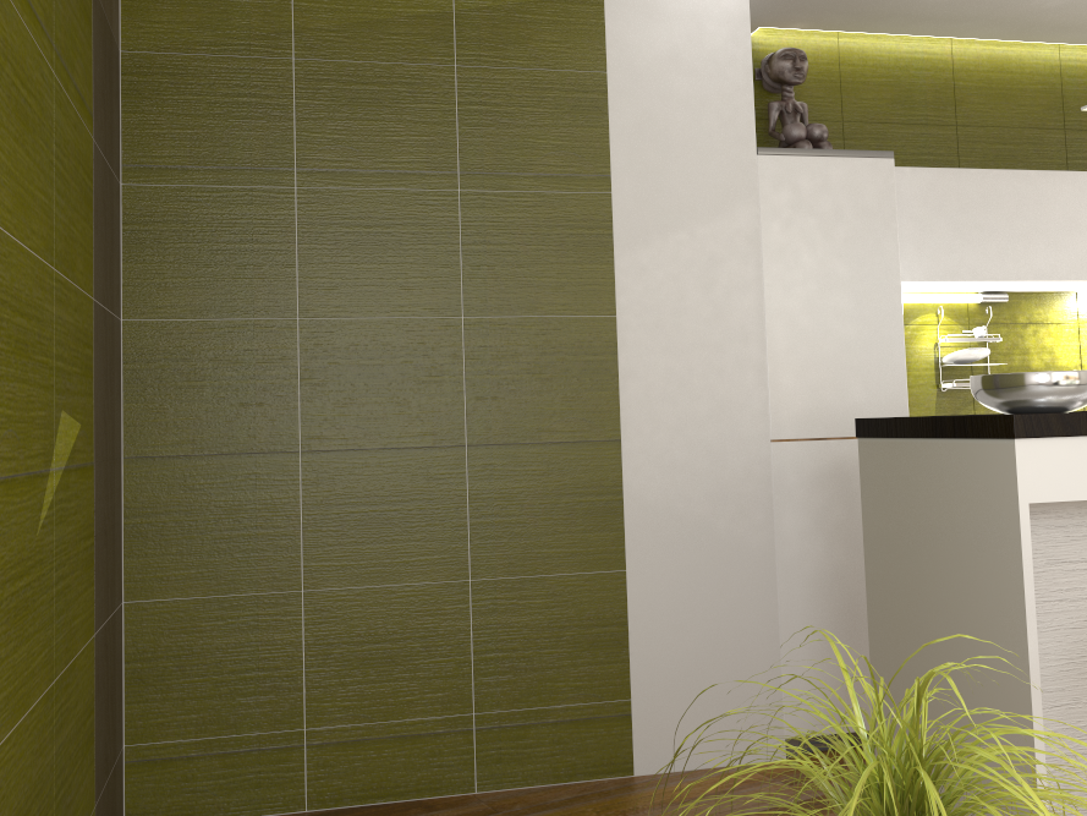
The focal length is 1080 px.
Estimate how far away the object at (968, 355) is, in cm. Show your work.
Opposite edges: (940, 358), (989, 355)
True span ≈ 19.6 cm
Span in the image = √((989 − 940)² + (358 − 355)²) = 49 px
Depth = focal length × true span ÷ span in the image = 1080 × 19.6 ÷ 49 = 432.0 cm
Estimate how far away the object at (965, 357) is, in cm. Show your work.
Opposite edges: (940, 358), (989, 354)
True span ≈ 19.6 cm
Span in the image = √((989 − 940)² + (358 − 354)²) = 49 px
Depth = focal length × true span ÷ span in the image = 1080 × 19.6 ÷ 49 = 432.0 cm
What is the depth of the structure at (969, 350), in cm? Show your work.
Opposite edges: (942, 305), (942, 391)
True span ≈ 34.8 cm
Span in the image = 391 − 305 = 86 px
Depth = focal length × true span ÷ span in the image = 1080 × 34.8 ÷ 86 = 437.0 cm
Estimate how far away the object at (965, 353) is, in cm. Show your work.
Opposite edges: (945, 355), (989, 354)
True span ≈ 17.6 cm
Span in the image = √((989 − 945)² + (355 − 354)²) = 44 px
Depth = focal length × true span ÷ span in the image = 1080 × 17.6 ÷ 44 = 432.0 cm
